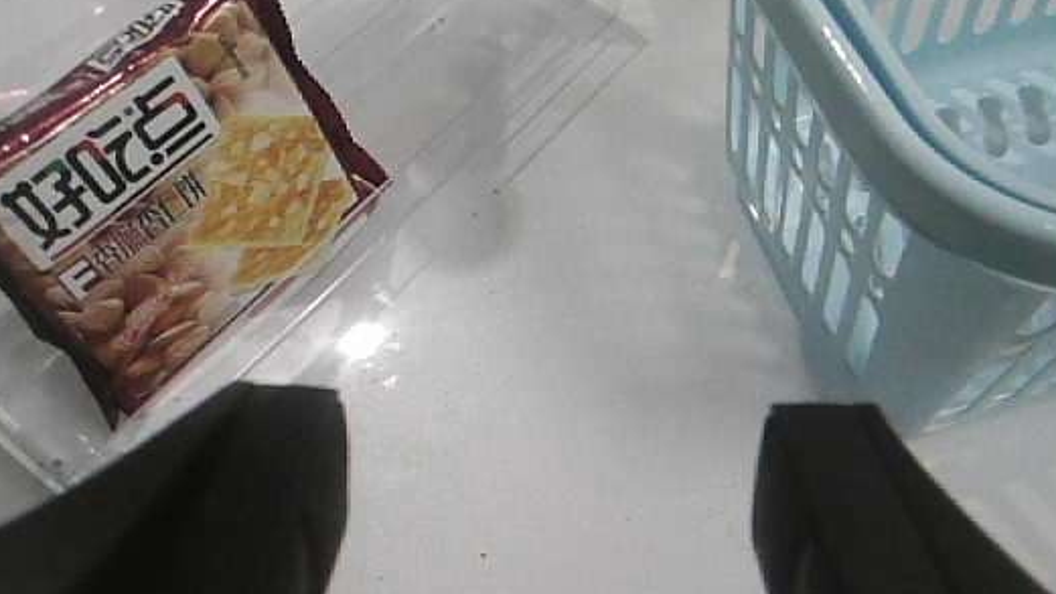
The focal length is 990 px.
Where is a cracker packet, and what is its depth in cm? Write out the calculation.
Position in the image: (185, 175)
Edges: (17, 303), (313, 79)
Span in the image = √((313 - 17)² + (303 - 79)²) = 371 px
Real span ≈ 13.5 cm
Depth = focal length × real span / span in the image = 990 × 13.5 / 371 = 36.0 cm
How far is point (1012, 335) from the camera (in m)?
0.299
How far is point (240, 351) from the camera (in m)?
0.411
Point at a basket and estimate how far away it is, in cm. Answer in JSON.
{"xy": [969, 53], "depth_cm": 48.8}
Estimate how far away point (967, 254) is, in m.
0.240
